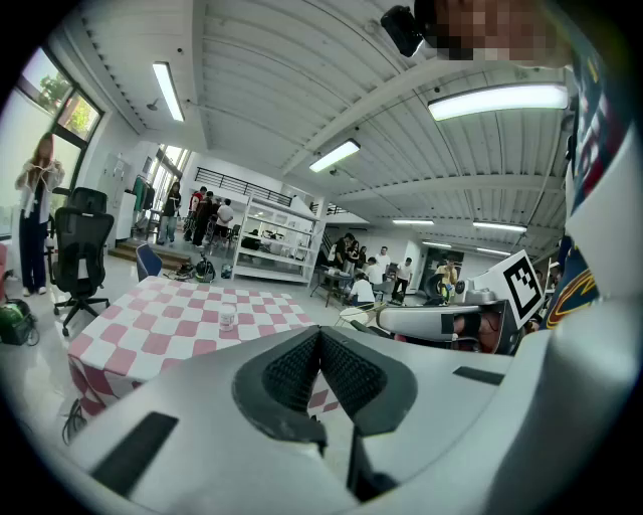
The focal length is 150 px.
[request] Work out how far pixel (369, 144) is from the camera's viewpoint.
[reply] ~205.4 centimeters.
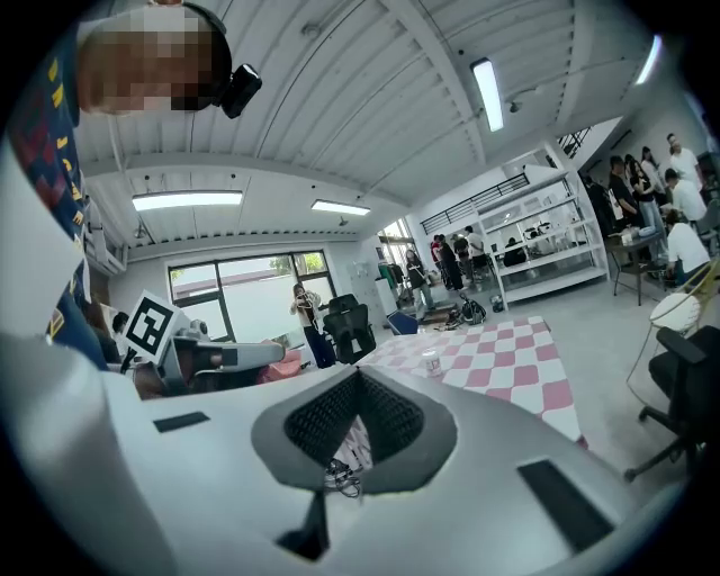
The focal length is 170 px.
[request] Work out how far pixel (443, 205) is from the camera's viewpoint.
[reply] ~690.0 centimeters.
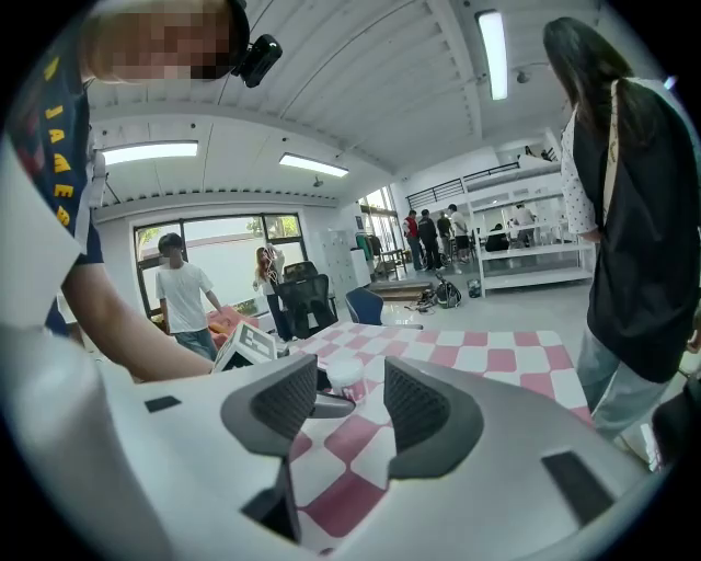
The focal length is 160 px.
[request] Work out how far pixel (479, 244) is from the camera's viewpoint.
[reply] ~217.7 centimeters.
